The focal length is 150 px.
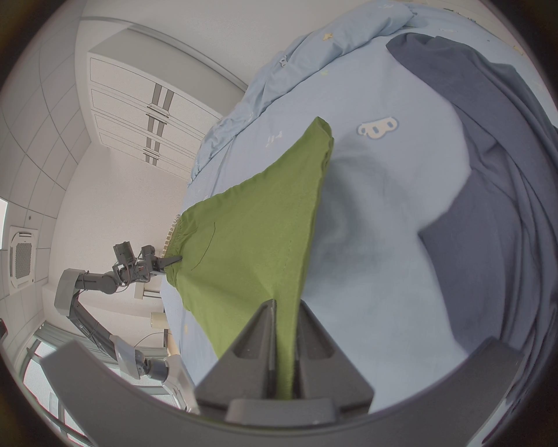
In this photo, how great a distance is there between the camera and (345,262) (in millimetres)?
137

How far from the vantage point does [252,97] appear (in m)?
0.463

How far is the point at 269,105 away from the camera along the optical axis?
0.432m

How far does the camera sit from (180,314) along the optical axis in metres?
0.447

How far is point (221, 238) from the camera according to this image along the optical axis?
0.899 feet

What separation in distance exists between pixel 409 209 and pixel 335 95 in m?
0.254

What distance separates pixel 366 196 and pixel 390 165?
0.044m

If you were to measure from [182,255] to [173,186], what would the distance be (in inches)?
95.72

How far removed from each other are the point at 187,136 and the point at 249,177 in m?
1.501

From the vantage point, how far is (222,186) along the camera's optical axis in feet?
1.509

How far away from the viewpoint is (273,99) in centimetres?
41.0

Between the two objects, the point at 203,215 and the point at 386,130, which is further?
the point at 203,215

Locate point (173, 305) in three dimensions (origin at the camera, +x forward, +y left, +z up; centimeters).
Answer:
(54.3, 47.3, -36.4)

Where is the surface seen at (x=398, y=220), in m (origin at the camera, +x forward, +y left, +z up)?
(0.112, -0.106, 0.003)

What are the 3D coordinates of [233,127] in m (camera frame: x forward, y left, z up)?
(0.569, 0.195, 0.418)

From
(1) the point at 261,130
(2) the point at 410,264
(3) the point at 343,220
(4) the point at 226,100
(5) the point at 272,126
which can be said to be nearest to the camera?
(2) the point at 410,264

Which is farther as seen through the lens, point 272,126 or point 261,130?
point 261,130

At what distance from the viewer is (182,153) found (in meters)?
1.537

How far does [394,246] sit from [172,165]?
248.0 centimetres

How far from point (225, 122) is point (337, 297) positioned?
30.56 inches

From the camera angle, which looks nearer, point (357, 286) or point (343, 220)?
point (357, 286)

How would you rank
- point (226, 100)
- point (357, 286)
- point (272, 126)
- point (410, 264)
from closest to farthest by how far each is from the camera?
point (410, 264) → point (357, 286) → point (272, 126) → point (226, 100)

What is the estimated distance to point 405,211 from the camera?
110 mm
